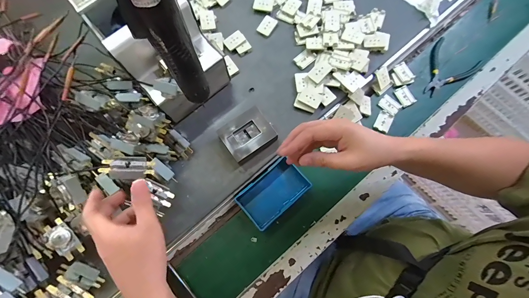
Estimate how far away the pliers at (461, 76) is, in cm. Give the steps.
Edges: (423, 93), (483, 61)
Physical span across the view ≈ 13.5 cm
Span in pixels = sqrt((483 - 423)^2 + (93 - 61)^2) = 68 px
Focal length ≈ 260 px
Distance from the camera = focal length * physical span / span in pixels = 260 * 13.5 / 68 = 51.6 cm
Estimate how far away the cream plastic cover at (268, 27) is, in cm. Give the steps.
Edges: (272, 17), (261, 34)
Physical span across the view ≈ 3.9 cm
Span in pixels = sqrt((272 - 261)^2 + (34 - 17)^2) = 20 px
Distance from the camera = focal length * physical span / span in pixels = 260 * 3.9 / 20 = 50.7 cm
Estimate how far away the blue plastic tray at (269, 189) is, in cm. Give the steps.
Edges: (246, 215), (298, 169)
Physical span across the view ≈ 11.9 cm
Span in pixels = sqrt((298 - 246)^2 + (215 - 169)^2) = 69 px
Distance from the camera = focal length * physical span / span in pixels = 260 * 11.9 / 69 = 44.8 cm
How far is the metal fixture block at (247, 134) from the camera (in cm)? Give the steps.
Edges: (226, 147), (267, 120)
Physical span across the view ≈ 8.3 cm
Span in pixels = sqrt((267 - 226)^2 + (147 - 120)^2) = 49 px
Distance from the camera = focal length * physical span / span in pixels = 260 * 8.3 / 49 = 44.0 cm
